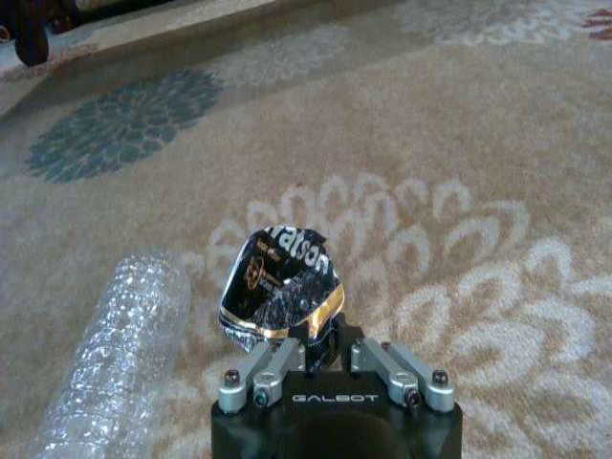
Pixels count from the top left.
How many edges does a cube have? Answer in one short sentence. A cube has 12 edges.
Next: depth of pixel (541, 130) minus depth of pixel (538, 371). Use cm. A rough figure will do. Approx. 15 cm
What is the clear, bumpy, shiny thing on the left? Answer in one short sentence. It looks like a roll of bubble wrap.
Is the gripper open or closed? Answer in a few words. Mostly closed.
Who's farther from the camera here, the small dark wrapper at (283, 281) or pixel (185, 167)? Pixel (185, 167)
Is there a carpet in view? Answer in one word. Yes
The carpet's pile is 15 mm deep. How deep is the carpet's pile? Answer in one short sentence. The carpet's pile is 15 mm deep.
